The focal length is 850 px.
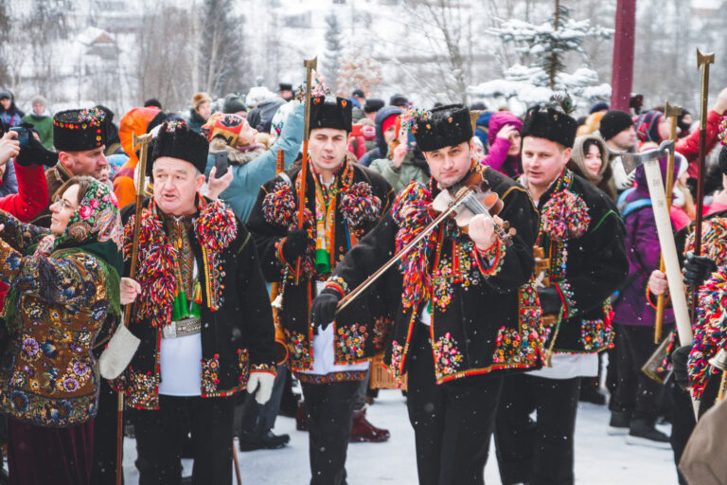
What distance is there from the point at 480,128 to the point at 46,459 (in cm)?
627

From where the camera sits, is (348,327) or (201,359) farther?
(348,327)

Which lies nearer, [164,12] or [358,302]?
[358,302]

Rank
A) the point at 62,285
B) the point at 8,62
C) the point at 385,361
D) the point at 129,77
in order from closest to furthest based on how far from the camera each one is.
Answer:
the point at 62,285, the point at 385,361, the point at 8,62, the point at 129,77

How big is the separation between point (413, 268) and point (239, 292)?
0.80 m

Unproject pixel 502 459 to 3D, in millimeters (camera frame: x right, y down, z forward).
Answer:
(739, 1158, 4516)

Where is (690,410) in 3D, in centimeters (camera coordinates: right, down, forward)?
(143, 74, 372)

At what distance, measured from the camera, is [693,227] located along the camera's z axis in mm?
3895

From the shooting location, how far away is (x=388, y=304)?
443cm

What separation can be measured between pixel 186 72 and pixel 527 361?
79.3 ft

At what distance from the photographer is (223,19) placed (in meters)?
26.2

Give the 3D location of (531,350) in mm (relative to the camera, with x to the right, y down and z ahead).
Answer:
(724, 467, 3652)

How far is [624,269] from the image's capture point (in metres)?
4.28

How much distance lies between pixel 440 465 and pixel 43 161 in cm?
235

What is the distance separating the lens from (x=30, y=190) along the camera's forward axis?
13.8 ft

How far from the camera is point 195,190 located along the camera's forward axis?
3.82m

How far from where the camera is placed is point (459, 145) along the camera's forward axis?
145 inches

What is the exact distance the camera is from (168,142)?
3.70 m

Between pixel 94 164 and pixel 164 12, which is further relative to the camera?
pixel 164 12

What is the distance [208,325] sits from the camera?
366 cm

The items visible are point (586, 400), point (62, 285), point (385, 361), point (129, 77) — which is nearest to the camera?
point (62, 285)

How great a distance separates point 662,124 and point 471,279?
14.4 feet

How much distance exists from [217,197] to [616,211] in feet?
7.08
